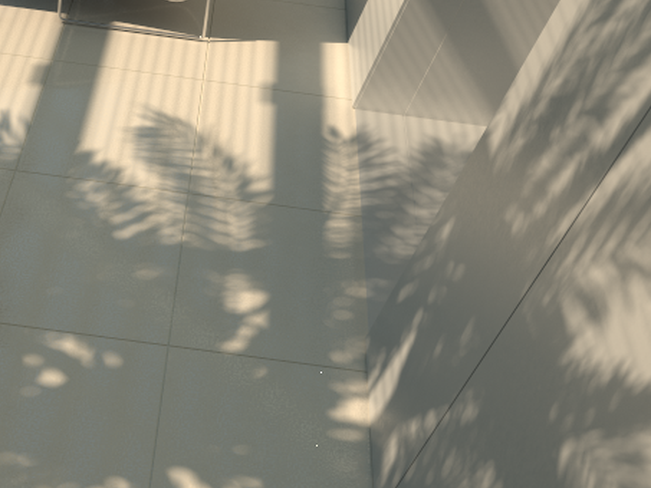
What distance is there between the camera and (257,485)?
14.5 feet

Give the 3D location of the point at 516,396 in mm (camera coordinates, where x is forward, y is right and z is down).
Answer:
(3649, 540, 441)

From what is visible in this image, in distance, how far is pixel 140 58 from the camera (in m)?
6.93

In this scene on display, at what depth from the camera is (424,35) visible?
6.62 m

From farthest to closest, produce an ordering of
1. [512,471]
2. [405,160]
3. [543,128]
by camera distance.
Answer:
[405,160] → [543,128] → [512,471]

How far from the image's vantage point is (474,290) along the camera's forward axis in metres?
4.24

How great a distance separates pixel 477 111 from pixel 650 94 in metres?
3.36

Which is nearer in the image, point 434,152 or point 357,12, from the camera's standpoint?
point 434,152

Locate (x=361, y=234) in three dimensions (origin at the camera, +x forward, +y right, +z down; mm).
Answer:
(5869, 158, -37)

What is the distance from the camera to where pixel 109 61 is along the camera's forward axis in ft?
22.4

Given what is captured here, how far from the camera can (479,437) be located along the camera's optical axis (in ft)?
12.5

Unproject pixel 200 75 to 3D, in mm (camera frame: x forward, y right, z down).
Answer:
(6876, -683, -909)

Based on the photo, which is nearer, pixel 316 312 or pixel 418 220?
pixel 316 312

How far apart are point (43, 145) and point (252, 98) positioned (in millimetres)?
1247

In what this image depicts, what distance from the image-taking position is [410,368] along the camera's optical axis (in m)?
4.58

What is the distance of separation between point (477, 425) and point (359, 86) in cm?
330

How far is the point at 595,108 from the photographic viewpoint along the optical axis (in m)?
3.83

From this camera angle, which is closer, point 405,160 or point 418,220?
point 418,220

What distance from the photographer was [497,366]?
385cm

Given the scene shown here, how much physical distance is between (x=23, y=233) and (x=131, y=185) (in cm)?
66

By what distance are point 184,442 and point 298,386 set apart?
1.89 ft

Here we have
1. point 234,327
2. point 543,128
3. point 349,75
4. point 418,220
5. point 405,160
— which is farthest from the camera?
point 349,75

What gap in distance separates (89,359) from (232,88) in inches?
94.9
